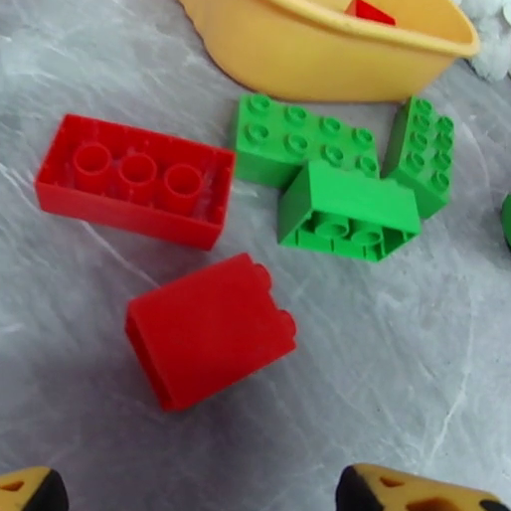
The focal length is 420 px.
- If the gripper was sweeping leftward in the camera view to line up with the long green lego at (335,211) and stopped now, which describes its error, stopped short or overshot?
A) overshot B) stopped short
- A
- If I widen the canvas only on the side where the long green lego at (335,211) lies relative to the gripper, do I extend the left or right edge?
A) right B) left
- A
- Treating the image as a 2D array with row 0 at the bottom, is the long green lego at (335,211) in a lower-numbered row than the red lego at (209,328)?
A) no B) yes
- A
